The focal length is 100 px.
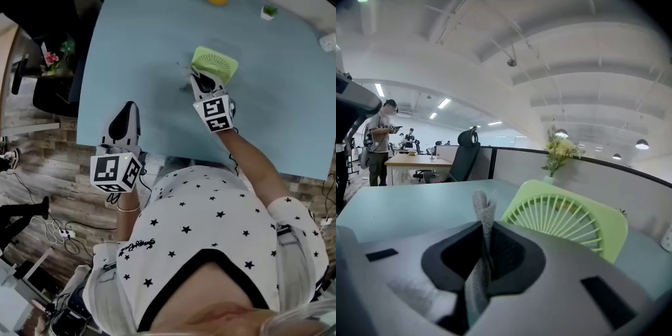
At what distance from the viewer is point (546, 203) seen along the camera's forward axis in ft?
0.349

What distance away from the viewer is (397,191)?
0.232 metres

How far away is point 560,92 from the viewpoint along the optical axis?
2.865m

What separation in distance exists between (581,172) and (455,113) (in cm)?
539.4

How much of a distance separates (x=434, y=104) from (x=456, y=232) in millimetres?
5185

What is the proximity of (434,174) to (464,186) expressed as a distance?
0.714 meters

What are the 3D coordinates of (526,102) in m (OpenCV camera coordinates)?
(1.001, -2.716, 3.702)

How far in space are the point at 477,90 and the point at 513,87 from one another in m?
1.593

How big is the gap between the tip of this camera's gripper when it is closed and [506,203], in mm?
281

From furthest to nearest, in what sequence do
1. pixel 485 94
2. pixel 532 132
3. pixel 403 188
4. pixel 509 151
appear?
pixel 532 132
pixel 485 94
pixel 509 151
pixel 403 188

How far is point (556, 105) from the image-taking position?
3.484 meters

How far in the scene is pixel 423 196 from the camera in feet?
0.877

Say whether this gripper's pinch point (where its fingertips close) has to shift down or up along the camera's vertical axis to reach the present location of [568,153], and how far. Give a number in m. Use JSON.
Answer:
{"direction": "up", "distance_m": 0.116}

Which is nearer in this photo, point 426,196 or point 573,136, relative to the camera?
point 426,196

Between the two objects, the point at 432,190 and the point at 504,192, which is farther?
the point at 504,192

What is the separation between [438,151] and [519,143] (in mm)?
4326

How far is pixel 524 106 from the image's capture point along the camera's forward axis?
3670mm

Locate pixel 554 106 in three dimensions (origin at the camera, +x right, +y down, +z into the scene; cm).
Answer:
(211.5, -249.0, 357.7)

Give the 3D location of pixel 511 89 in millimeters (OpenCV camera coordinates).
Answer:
(337, -2694, 2939)

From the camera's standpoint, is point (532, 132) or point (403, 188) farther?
point (532, 132)

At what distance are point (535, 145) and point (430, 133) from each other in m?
5.393

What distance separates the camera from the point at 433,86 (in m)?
1.341

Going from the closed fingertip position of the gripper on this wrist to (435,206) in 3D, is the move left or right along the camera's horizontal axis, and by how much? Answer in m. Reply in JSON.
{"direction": "left", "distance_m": 0.178}

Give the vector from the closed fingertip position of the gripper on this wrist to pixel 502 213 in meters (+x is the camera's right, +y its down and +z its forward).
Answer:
(0.022, 0.083, 0.185)

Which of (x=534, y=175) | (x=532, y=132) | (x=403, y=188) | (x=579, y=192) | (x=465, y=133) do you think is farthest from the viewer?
(x=532, y=132)

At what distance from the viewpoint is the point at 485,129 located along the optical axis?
5.206 meters

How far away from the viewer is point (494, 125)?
5206 millimetres
